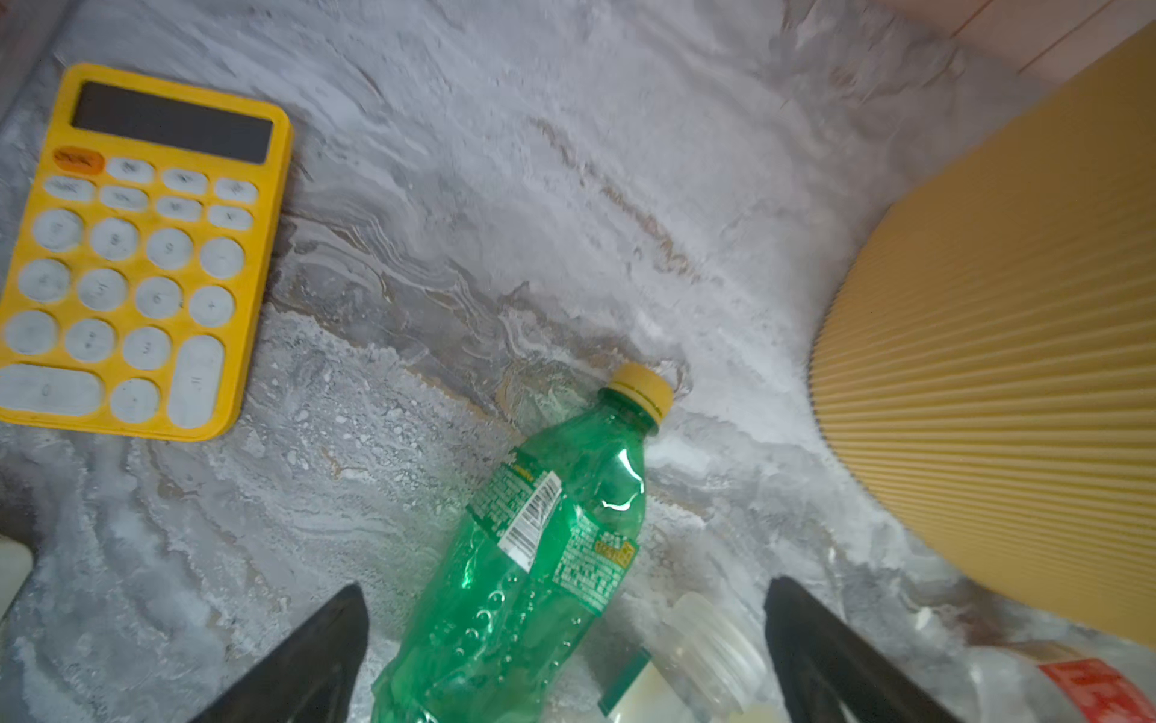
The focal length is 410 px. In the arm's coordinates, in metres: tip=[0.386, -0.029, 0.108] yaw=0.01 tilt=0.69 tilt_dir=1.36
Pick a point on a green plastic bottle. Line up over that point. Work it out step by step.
Green plastic bottle: at (536, 563)
Going straight down, the gripper lands at: (534, 554)
Offset right in the picture ≈ 0.001 m
Offset up in the picture ≈ -0.004 m
Picture right, in the arm's axes = (cos(yaw), sin(yaw)) = (cos(0.01), sin(0.01)) = (1.000, 0.010)
Picture up, in the arm's axes = (-sin(yaw), cos(yaw)) = (-0.010, 1.000)
Move = offset right * picture right + offset up * picture up = 0.001 * (1.000, 0.010) + (-0.004) * (-0.010, 1.000) = (0.001, -0.004) m
Target = tip + move = (0.386, -0.029) + (0.001, -0.004) = (0.387, -0.033) m
Distance to move = sqrt(0.001^2 + (-0.004)^2) = 0.004 m
Already lined up (within 0.02 m)? 0.004 < 0.02, so yes
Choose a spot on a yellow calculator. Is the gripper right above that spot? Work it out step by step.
Yellow calculator: at (130, 305)
Going straight down, the gripper lands at: (534, 554)
Offset right in the picture ≈ -0.161 m
Offset up in the picture ≈ 0.092 m
Picture right, in the arm's axes = (cos(yaw), sin(yaw)) = (cos(0.01), sin(0.01)) = (1.000, 0.010)
Picture up, in the arm's axes = (-sin(yaw), cos(yaw)) = (-0.010, 1.000)
Move = offset right * picture right + offset up * picture up = -0.161 * (1.000, 0.010) + 0.092 * (-0.010, 1.000) = (-0.162, 0.090) m
Target = tip + move = (0.386, -0.029) + (-0.162, 0.090) = (0.224, 0.061) m
Distance to move = sqrt((-0.162)^2 + 0.090^2) = 0.185 m
Lined up (within 0.02 m)? 0.185 >= 0.02, so no
